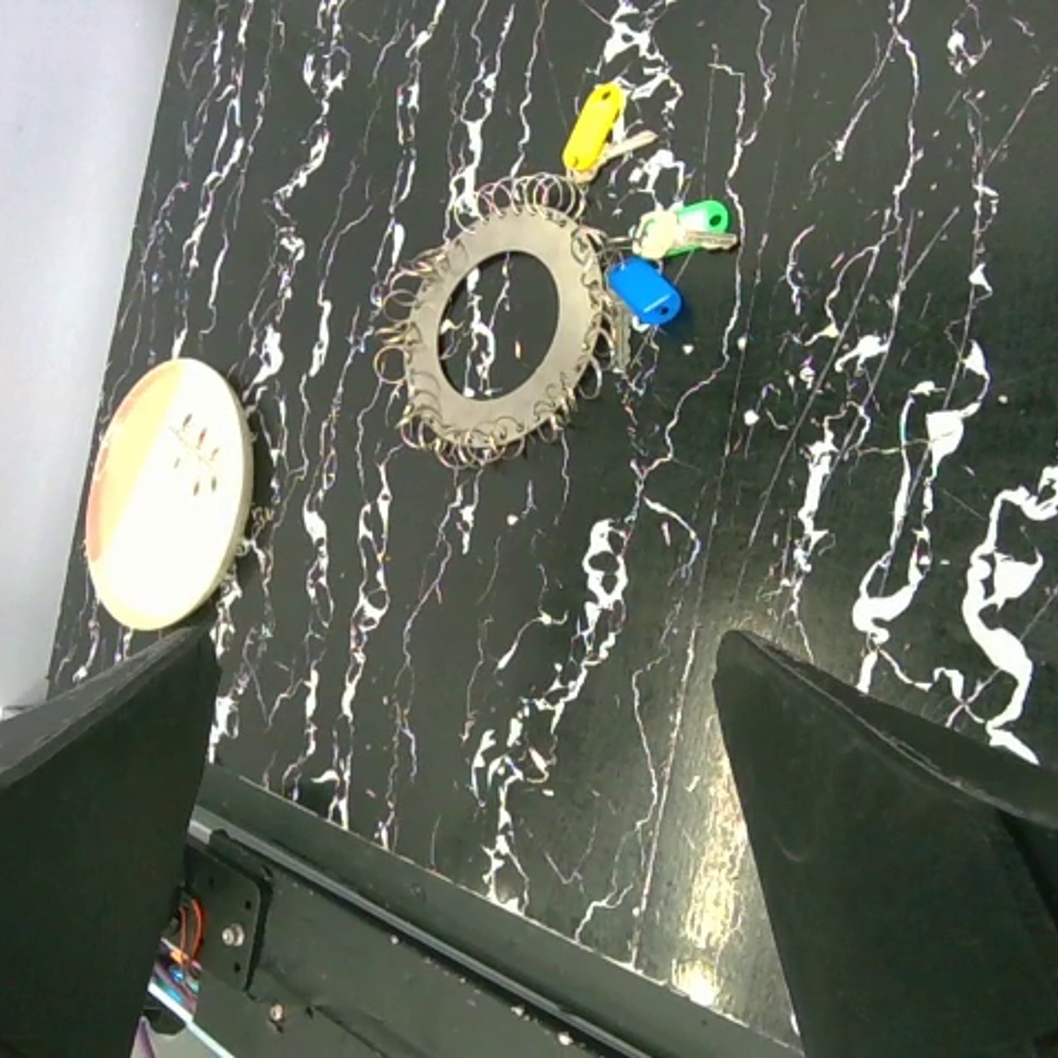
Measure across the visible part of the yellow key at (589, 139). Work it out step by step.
True span ≈ 5.0 cm
Endpoints: (577, 171), (611, 85)
Span in the image = √((611 - 577)² + (171 - 85)²) = 92 px
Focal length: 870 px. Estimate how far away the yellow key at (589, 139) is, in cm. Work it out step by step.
Depth = focal length · true span / span in the image = 870 · 5.0 / 92 = 47.3 cm
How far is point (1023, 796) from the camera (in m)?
0.08
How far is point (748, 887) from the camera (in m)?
0.36
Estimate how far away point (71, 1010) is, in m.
0.10
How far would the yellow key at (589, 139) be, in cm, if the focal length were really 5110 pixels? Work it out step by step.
Depth = focal length · true span / span in the image = 5110 · 5.0 / 92 = 277.7 cm
